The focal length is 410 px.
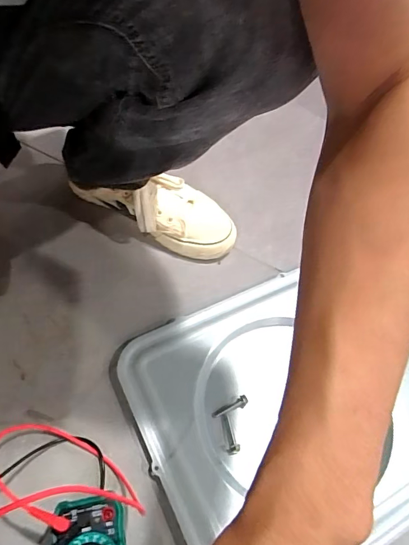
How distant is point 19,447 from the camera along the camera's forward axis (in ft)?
1.350

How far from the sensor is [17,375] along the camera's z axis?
0.461 metres

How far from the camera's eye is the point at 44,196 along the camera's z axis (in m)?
0.613

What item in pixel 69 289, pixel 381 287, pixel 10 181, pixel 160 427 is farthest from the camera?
pixel 10 181

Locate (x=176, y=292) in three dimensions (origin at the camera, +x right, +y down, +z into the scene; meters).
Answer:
(-0.036, 0.026, 0.523)

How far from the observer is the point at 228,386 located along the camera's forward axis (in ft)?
1.561

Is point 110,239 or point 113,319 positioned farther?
point 110,239

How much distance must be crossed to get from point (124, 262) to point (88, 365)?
0.504ft

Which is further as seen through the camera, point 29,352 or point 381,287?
point 29,352

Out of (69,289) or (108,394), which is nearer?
(108,394)

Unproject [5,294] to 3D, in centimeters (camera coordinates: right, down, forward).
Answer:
(-25.1, 2.8, 51.3)

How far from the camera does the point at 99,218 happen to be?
0.594m

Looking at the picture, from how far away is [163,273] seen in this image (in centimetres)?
54.5

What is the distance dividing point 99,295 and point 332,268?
0.385 m

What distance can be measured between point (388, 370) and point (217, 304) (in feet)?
1.088

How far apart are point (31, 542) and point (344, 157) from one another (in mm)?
421

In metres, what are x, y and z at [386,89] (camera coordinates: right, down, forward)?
(0.091, -0.092, 0.204)

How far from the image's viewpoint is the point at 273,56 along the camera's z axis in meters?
0.229

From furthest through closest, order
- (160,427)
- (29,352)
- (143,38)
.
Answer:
(29,352) → (160,427) → (143,38)

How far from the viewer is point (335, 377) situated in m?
0.189

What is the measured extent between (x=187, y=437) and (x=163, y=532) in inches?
3.44

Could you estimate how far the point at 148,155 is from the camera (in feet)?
1.327

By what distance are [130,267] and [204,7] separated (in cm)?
38.5
